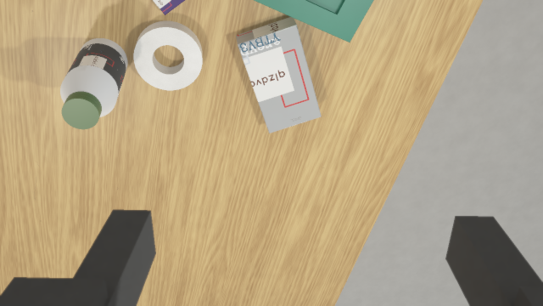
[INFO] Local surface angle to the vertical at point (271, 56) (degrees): 90
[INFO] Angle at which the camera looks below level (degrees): 55
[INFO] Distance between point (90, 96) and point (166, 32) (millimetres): 108
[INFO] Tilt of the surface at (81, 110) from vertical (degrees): 90
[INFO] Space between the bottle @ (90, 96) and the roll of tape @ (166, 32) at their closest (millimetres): 10
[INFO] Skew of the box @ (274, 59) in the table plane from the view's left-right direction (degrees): 74
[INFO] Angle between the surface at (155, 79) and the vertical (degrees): 90
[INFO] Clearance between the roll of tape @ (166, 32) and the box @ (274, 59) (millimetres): 38
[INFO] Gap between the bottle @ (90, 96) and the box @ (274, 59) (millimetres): 116
